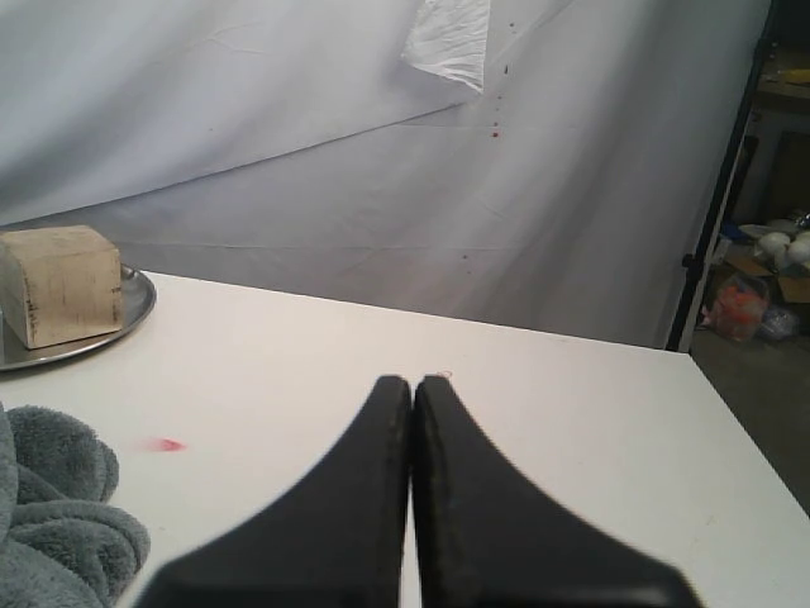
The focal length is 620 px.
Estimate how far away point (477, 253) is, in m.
1.256
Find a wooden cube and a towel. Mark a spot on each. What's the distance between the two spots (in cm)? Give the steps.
Wooden cube: pixel (60, 272), depth ~ 52.7 cm
Towel: pixel (71, 550), depth ~ 33.0 cm
Difference in the image plane ~ 18.6 cm
Depth difference = 52.7 - 33.0 = 19.7 cm
Straight-line distance = sqrt(difference in the image plane**2 + depth difference**2) = sqrt(18.6**2 + 19.7**2) = 27.1 cm
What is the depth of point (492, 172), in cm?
120.5
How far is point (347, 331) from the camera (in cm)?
64.5
